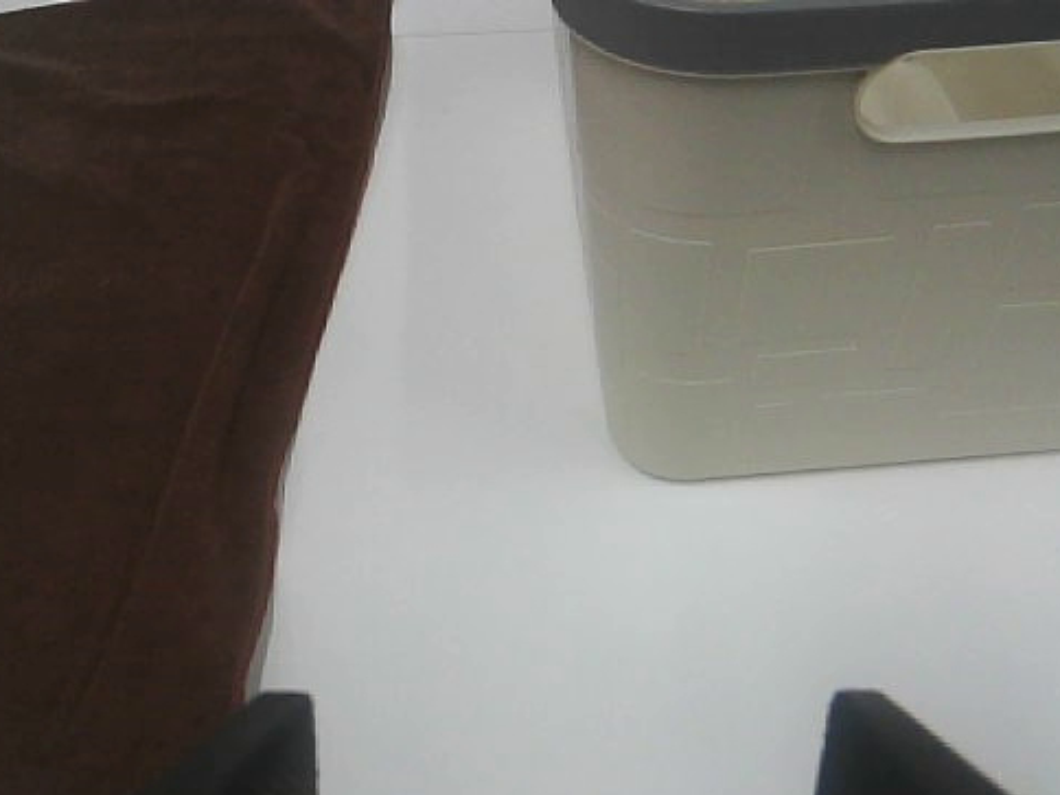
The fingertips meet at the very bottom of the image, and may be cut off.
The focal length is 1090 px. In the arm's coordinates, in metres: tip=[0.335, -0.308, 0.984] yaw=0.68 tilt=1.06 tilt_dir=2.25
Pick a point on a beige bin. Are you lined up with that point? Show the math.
Beige bin: at (879, 242)
Where the gripper would land if lowered vertically: below the image
Error right in the image ≈ 0.107 m
Error up in the image ≈ 0.234 m
Image right, in the arm's axes = (cos(yaw), sin(yaw)) = (cos(0.68), sin(0.68)) = (0.778, 0.629)
Image up, in the arm's axes = (-sin(yaw), cos(yaw)) = (-0.629, 0.778)
Move = error right · image right + error up · image up = 0.107 · (0.778, 0.629) + 0.234 · (-0.629, 0.778) = (-0.064, 0.249) m
Target = tip + move = (0.335, -0.308) + (-0.064, 0.249) = (0.271, -0.059) m
Distance to move = √((-0.064)² + 0.249²) = 0.257 m
Lined up (within 0.02 m)? 0.257 ≥ 0.02, so no
